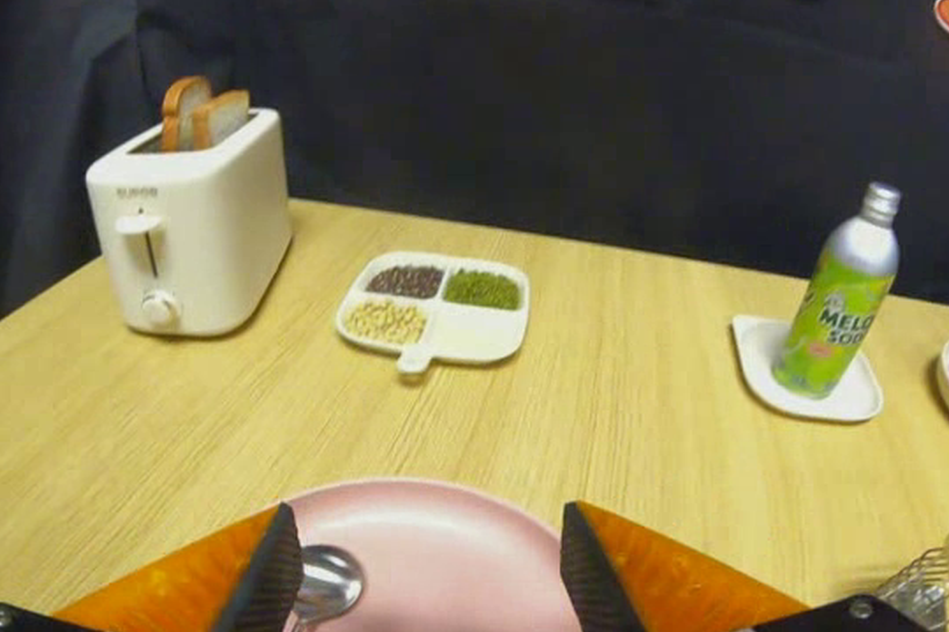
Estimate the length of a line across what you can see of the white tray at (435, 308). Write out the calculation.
Physical size ~ 16.5 cm
Edges: (340, 305), (526, 325)
Apparent size = sqrt((526 - 340)**2 + (325 - 305)**2) = 187 px
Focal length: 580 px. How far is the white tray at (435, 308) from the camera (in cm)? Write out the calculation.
Distance from the camera = focal length * physical size / apparent size = 580 * 16.5 / 187 = 51.2 cm
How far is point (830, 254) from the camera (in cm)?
36.5
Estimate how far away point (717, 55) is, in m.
0.573
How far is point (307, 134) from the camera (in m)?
0.865
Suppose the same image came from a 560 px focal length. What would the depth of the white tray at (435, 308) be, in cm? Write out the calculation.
Distance from the camera = focal length * physical size / apparent size = 560 * 16.5 / 187 = 49.4 cm
